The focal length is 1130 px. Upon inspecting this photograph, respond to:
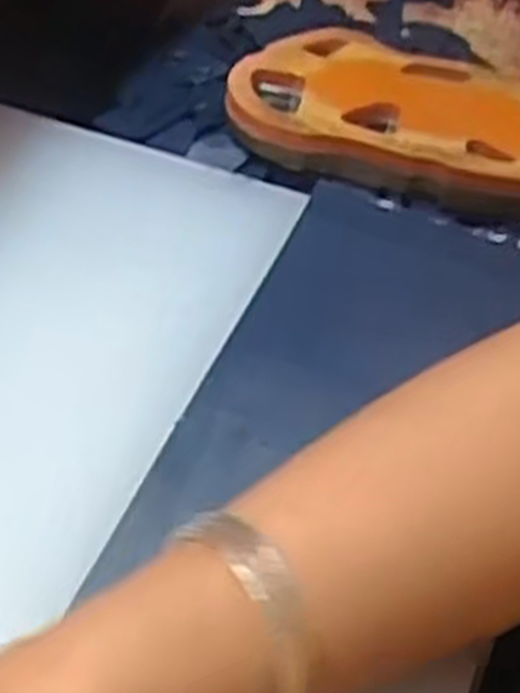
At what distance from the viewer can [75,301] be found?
0.487m

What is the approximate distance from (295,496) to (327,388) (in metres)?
0.152

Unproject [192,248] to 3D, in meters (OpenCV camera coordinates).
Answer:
(-0.029, -0.043, 0.509)

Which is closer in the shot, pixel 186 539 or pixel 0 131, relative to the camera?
pixel 186 539

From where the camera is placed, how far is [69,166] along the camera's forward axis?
535 mm

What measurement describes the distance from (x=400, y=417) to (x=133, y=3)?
54.0cm

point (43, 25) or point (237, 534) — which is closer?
point (237, 534)

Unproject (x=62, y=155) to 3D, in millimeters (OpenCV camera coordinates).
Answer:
(-90, -88, 540)

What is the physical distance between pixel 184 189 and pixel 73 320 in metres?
0.089

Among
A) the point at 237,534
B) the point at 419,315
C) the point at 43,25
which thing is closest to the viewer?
the point at 237,534

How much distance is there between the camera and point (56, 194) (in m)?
0.527

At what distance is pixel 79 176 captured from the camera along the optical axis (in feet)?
1.746

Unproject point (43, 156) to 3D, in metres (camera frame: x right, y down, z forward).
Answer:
(-0.099, -0.087, 0.539)

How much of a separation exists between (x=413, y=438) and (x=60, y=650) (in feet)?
0.337

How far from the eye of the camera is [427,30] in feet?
2.330

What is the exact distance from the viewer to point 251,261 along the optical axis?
1.617 feet

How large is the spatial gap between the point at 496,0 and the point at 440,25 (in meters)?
0.048

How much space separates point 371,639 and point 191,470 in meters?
0.132

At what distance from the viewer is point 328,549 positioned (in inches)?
10.78

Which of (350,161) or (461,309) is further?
(350,161)

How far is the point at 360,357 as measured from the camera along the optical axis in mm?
457

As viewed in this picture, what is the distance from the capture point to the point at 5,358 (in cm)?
47.0

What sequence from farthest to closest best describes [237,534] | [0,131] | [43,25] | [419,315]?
[43,25]
[0,131]
[419,315]
[237,534]
